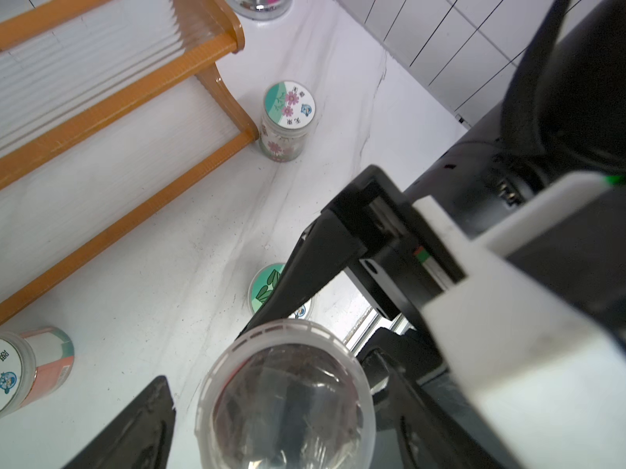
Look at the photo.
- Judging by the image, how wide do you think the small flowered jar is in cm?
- about 7.3 cm
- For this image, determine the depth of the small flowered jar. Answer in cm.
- about 37.6 cm
